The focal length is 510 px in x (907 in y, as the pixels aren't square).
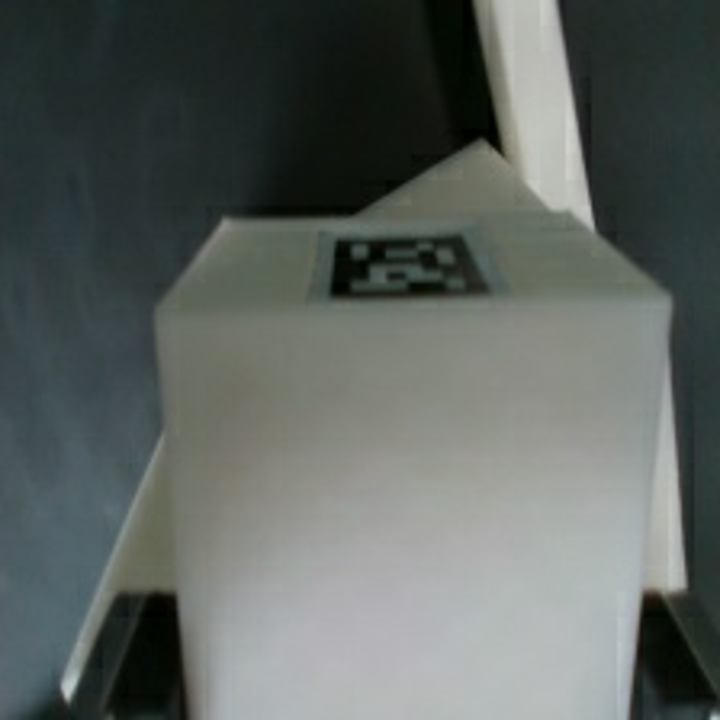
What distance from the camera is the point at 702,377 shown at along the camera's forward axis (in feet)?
0.780

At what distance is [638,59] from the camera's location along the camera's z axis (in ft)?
0.683

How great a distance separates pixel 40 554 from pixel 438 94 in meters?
0.223

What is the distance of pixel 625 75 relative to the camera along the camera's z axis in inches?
8.24

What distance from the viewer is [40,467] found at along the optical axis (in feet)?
0.778

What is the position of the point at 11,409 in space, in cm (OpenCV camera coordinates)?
(-16.1, 1.4, 23.1)

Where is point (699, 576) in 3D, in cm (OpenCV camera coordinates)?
(17.0, 6.4, 26.0)

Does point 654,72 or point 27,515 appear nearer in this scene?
point 654,72

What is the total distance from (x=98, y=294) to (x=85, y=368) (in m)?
0.021

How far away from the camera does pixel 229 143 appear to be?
210 millimetres

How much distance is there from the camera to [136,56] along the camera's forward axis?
20.3 cm

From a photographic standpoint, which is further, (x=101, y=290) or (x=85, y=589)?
(x=85, y=589)

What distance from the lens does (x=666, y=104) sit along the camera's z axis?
0.695 feet

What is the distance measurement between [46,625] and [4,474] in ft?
0.160

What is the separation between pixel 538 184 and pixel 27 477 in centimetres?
23.7

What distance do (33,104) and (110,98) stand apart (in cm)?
3.1

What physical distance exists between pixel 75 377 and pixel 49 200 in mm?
45

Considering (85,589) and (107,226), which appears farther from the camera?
(85,589)

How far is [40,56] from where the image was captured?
0.662 ft

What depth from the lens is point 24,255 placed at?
0.217m

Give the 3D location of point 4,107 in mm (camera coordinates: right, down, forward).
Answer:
(-146, -56, 205)
